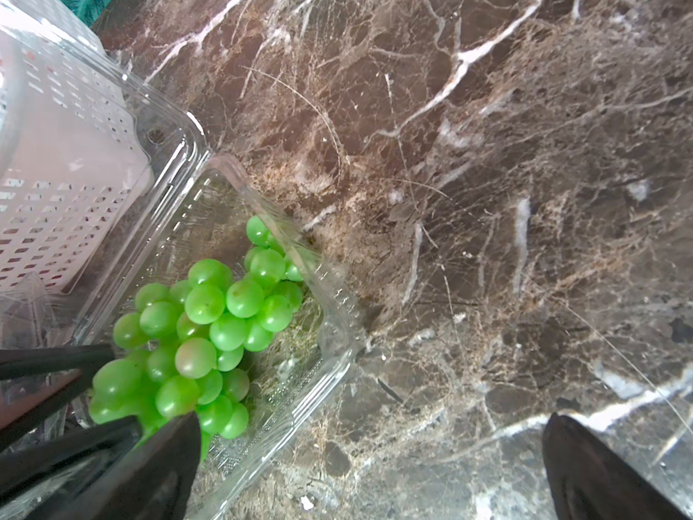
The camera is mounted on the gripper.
Which way, up or down in the wrist camera picture, should the jaws move so they point straight at the white basket located at (11, 165)?
=> up
Right or left: which way to slide the gripper toward the white basket located at (11, 165)?
=> left
How much distance separates the camera from the white basket located at (11, 165)? (Unit: mm) Just the number.
=> 197
